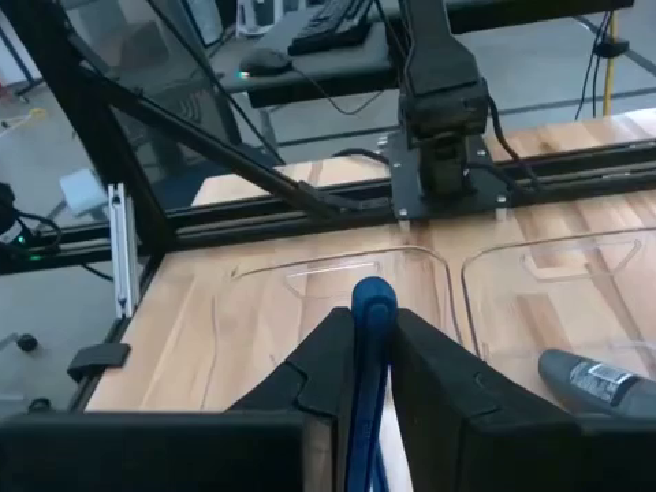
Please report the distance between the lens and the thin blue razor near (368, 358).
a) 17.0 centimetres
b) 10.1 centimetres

b)

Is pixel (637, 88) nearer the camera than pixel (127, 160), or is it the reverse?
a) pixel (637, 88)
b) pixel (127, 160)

b)

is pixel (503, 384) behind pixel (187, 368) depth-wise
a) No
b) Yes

a)

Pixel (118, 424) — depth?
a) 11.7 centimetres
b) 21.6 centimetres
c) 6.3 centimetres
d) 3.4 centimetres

d)

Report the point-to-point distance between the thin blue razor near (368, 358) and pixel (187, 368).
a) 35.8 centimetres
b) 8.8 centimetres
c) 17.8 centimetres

a)

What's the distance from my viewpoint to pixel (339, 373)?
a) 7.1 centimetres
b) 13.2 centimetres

a)

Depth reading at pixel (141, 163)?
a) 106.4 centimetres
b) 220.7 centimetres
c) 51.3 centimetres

c)

